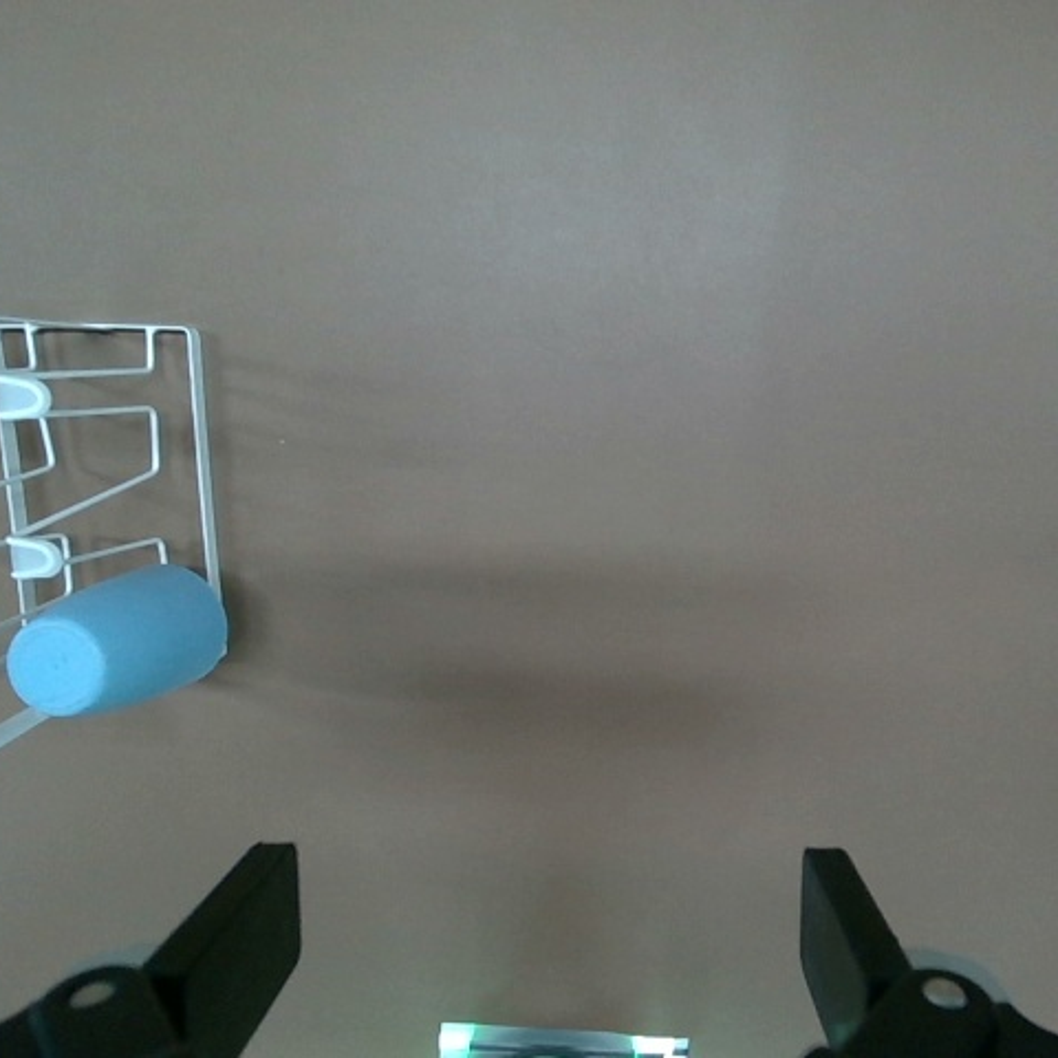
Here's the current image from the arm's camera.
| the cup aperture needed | 0.07 metres |
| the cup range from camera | 0.46 metres |
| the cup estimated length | 0.14 metres |
